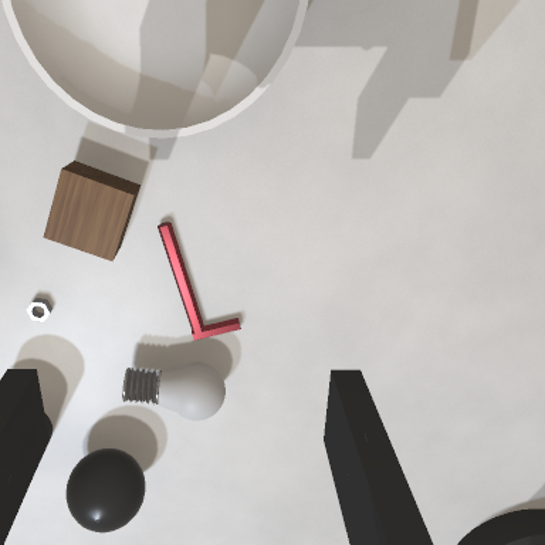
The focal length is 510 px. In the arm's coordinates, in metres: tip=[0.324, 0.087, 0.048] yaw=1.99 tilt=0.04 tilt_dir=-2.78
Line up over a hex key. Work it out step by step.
Hex key: at (188, 290)
Where the gripper would land: (200, 258)
Gap right in the image ≈ -0.006 m
Gap up in the image ≈ -0.013 m
Image right, in the arm's axes = (cos(yaw), sin(yaw)) = (cos(1.99), sin(1.99)) = (-0.407, 0.913)
Image up, in the arm's axes = (-sin(yaw), cos(yaw)) = (-0.913, -0.407)
Move = gap right × image right + gap up × image up = -0.006 × (-0.407, 0.913) + (-0.013) × (-0.913, -0.407) = (0.014, 0.000) m
Goal = tip + move = (0.324, 0.087) + (0.014, 0.000) = (0.338, 0.087) m
Distance to move = √(0.014² + 0.000²) = 0.014 m
Lined up to begin with (within 0.02 m)? 0.014 < 0.02, so yes
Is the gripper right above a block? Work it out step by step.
Block: at (91, 210)
Where the gripper would land: (200, 258)
Gap right in the image ≈ -0.043 m
Gap up in the image ≈ 0.029 m
Image right, in the arm's axes = (cos(yaw), sin(yaw)) = (cos(1.99), sin(1.99)) = (-0.407, 0.913)
Image up, in the arm's axes = (-sin(yaw), cos(yaw)) = (-0.913, -0.407)
Move = gap right × image right + gap up × image up = -0.043 × (-0.407, 0.913) + 0.029 × (-0.913, -0.407) = (-0.009, -0.051) m
Goal = tip + move = (0.324, 0.087) + (-0.009, -0.051) = (0.315, 0.036) m
Distance to move = √((-0.009)² + (-0.051)²) = 0.052 m
Lined up (within 0.02 m)? 0.052 ≥ 0.02, so no
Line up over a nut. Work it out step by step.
Nut: at (36, 312)
Where the gripper would land: (200, 258)
Gap right in the image ≈ -0.080 m
Gap up in the image ≈ -0.027 m
Image right, in the arm's axes = (cos(yaw), sin(yaw)) = (cos(1.99), sin(1.99)) = (-0.407, 0.913)
Image up, in the arm's axes = (-sin(yaw), cos(yaw)) = (-0.913, -0.407)
Move = gap right × image right + gap up × image up = -0.080 × (-0.407, 0.913) + (-0.027) × (-0.913, -0.407) = (0.057, -0.062) m
Goal = tip + move = (0.324, 0.087) + (0.057, -0.062) = (0.381, 0.025) m
Distance to move = √(0.057² + (-0.062)²) = 0.084 m
Lined up to begin with (within 0.02 m)? 0.084 ≥ 0.02, so no
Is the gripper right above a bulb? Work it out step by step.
Bulb: at (178, 389)
Where the gripper would land: (200, 258)
Gap right in the image ≈ -0.010 m
Gap up in the image ≈ -0.057 m
Image right, in the arm's axes = (cos(yaw), sin(yaw)) = (cos(1.99), sin(1.99)) = (-0.407, 0.913)
Image up, in the arm's axes = (-sin(yaw), cos(yaw)) = (-0.913, -0.407)
Move = gap right × image right + gap up × image up = -0.010 × (-0.407, 0.913) + (-0.057) × (-0.913, -0.407) = (0.056, 0.014) m
Goal = tip + move = (0.324, 0.087) + (0.056, 0.014) = (0.380, 0.101) m
Distance to move = √(0.056² + 0.014²) = 0.058 m
Lined up (within 0.02 m)? 0.058 ≥ 0.02, so no
